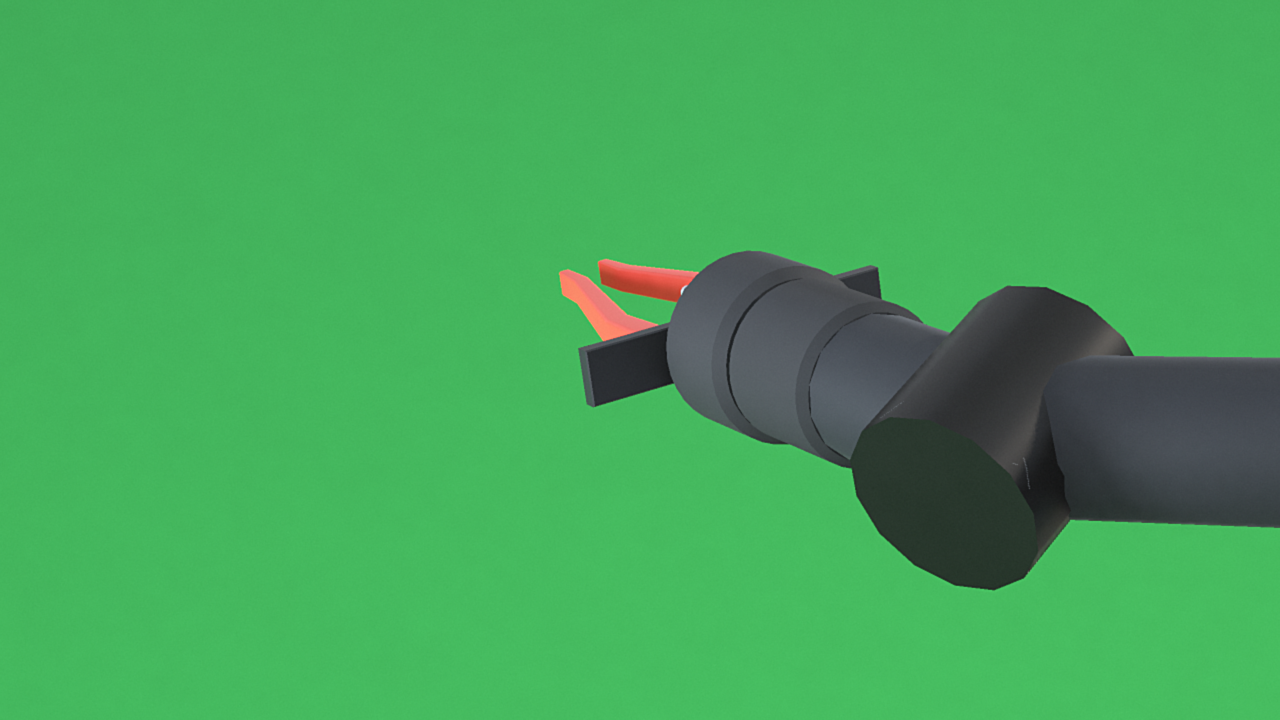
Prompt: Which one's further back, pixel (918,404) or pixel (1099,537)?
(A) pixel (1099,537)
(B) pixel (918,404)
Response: A

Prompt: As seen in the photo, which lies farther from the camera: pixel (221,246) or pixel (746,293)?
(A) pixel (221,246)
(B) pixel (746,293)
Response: A

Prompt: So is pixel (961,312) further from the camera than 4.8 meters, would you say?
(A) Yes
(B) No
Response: B

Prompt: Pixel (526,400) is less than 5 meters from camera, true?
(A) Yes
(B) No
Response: A

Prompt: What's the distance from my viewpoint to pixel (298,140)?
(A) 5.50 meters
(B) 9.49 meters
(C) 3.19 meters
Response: C

